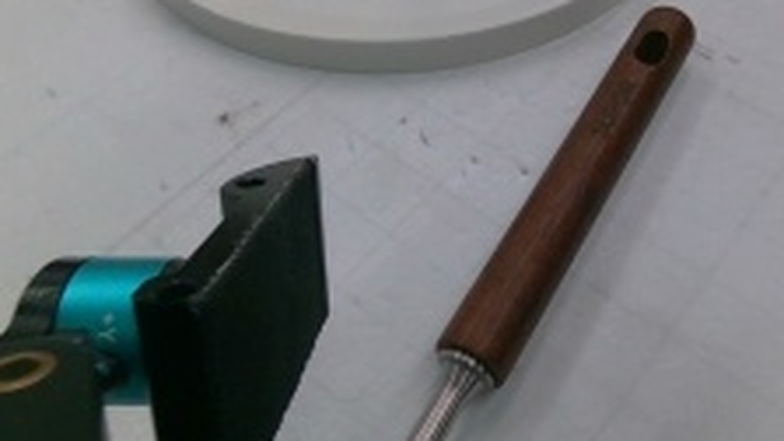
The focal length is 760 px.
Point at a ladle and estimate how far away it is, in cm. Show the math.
Location: (544, 232)
Edges: (475, 285), (538, 323)
Size in pixels = sqrt((538 - 475)^2 + (323 - 285)^2) = 74 px
Physical size: about 1.7 cm
Distance from the camera = focal length * physical size / size in pixels = 760 * 1.7 / 74 = 17.5 cm
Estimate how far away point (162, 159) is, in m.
0.216
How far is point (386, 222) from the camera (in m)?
0.203
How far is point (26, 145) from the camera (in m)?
0.220
